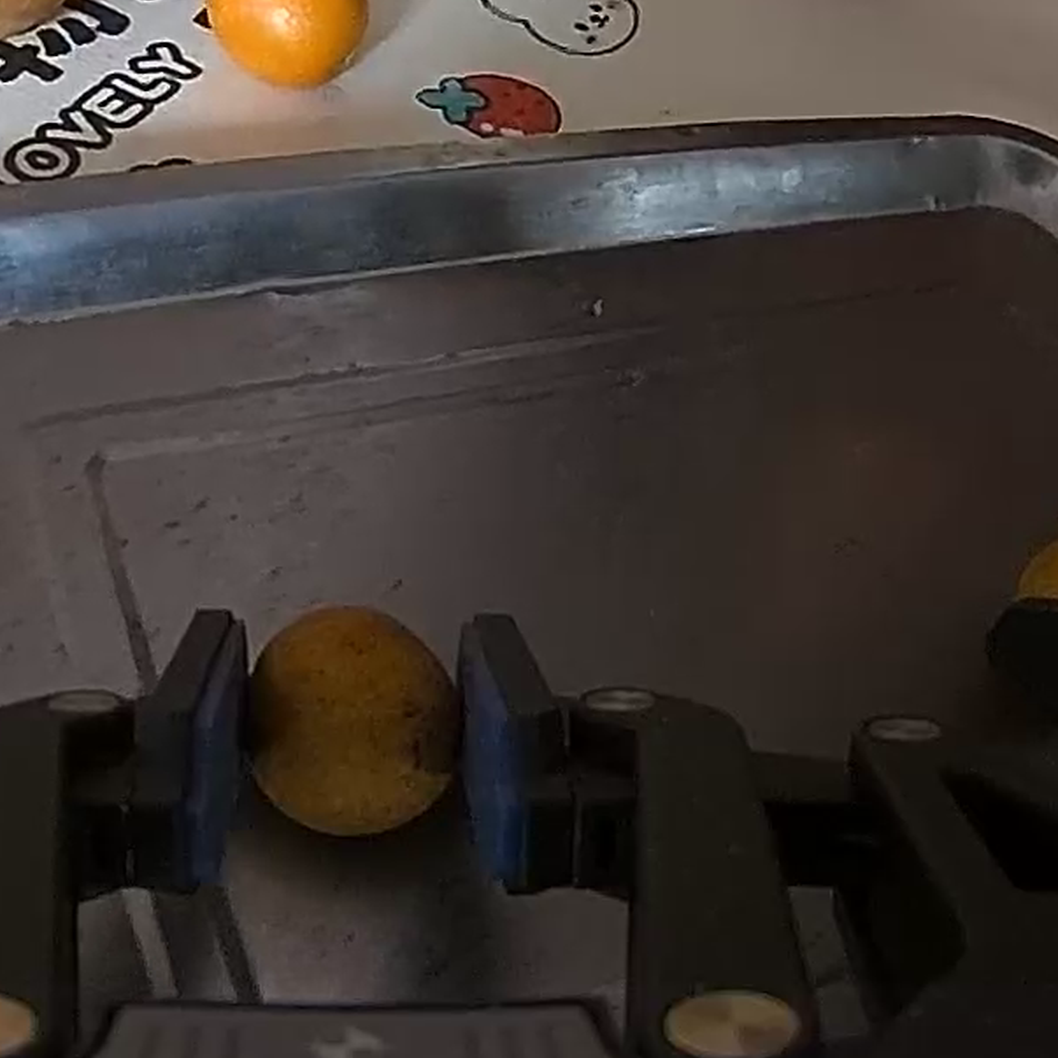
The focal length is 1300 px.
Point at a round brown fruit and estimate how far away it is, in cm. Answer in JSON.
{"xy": [353, 706], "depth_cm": 13.9}
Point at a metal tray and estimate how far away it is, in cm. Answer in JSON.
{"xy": [743, 413], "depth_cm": 22.8}
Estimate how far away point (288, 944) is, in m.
0.148
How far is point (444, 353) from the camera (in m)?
0.228
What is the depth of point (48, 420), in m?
0.204
